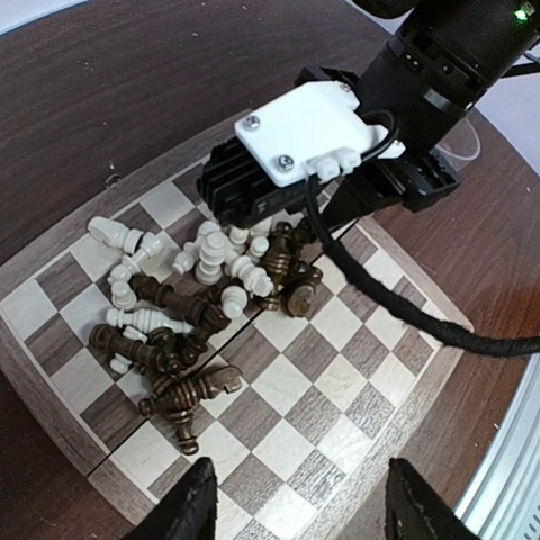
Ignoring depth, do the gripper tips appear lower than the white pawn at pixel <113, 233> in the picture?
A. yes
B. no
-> A.
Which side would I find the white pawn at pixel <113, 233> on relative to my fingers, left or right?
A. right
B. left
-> B.
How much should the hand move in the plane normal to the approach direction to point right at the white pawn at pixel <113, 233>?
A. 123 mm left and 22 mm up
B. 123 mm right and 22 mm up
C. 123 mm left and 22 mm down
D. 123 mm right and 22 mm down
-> A.
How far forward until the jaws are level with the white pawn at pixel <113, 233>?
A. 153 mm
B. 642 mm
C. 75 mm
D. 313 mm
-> A.
